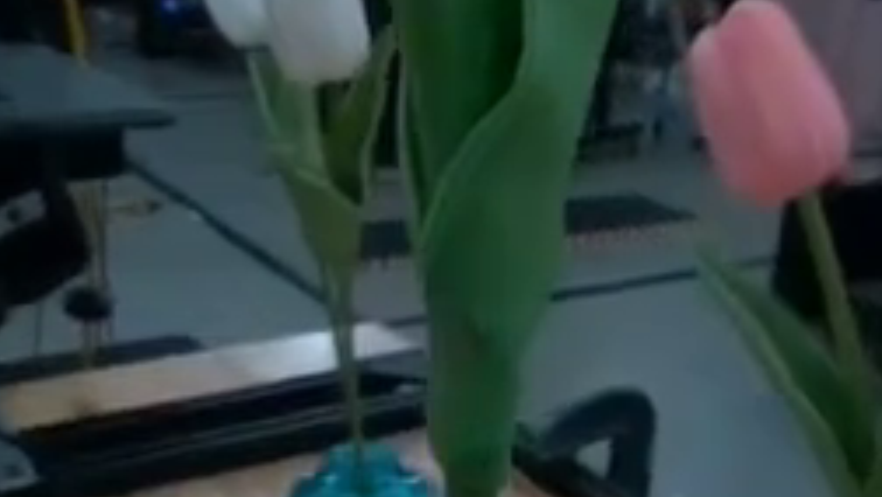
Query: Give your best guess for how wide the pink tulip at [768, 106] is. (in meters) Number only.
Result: 0.028
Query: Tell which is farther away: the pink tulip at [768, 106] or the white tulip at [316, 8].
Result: white tulip
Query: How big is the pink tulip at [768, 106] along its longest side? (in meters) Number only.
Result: 0.043
